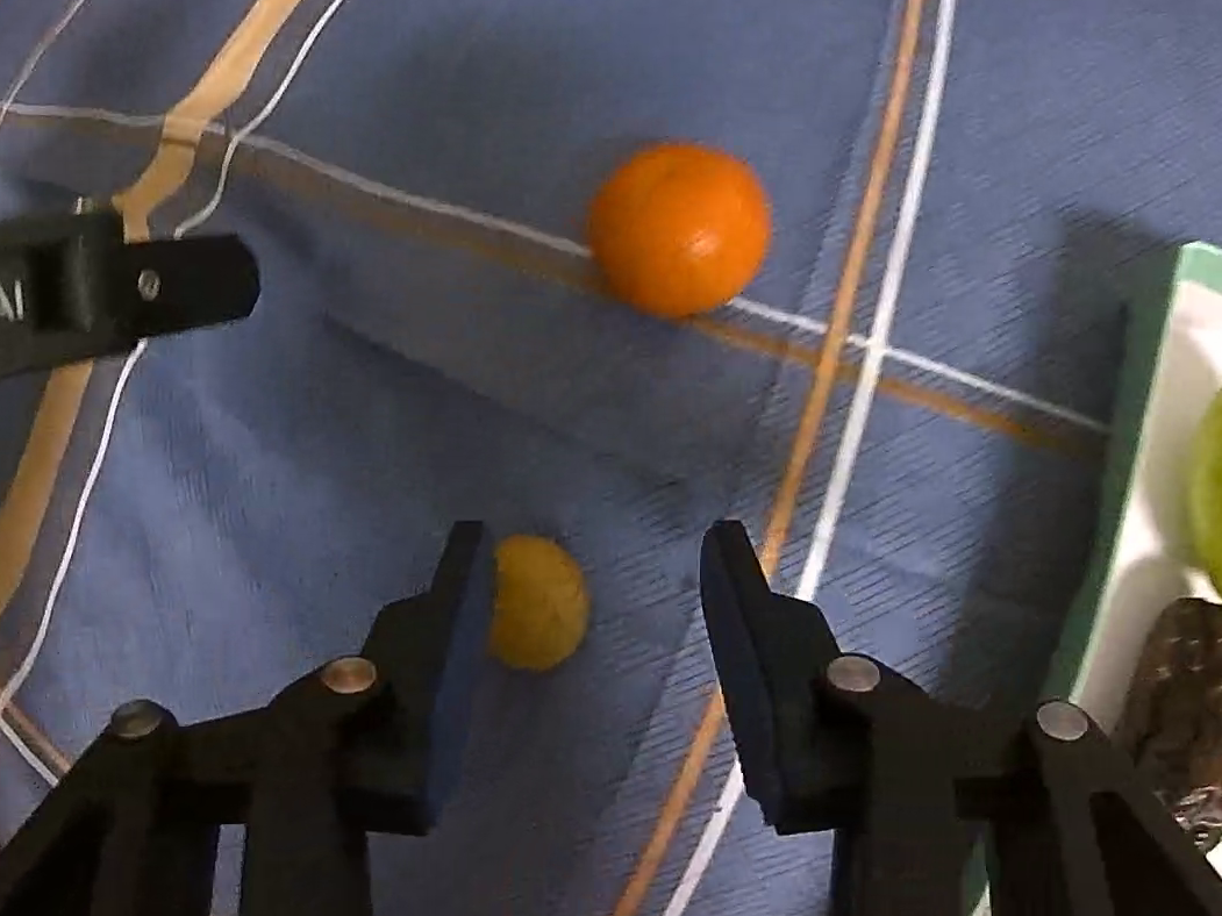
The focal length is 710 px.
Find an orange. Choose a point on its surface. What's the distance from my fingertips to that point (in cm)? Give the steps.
Where the fingertips would meet: pixel (596, 553), depth ≈ 12.9 cm
Orange: pixel (681, 217), depth ≈ 13.9 cm
Forward = object depth − fingertip depth = 13.9 − 12.9 = 1.0 cm
Right of the fingertips ≈ 1.7 cm
Down from the fingertips ≈ -6.4 cm
Total distance = √(forward² + right² + down²) = √(1.0² + 1.7² + (-6.4)²) = 6.7 cm
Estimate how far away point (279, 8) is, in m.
0.232
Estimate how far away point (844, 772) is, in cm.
6.6
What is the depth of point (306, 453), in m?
0.167
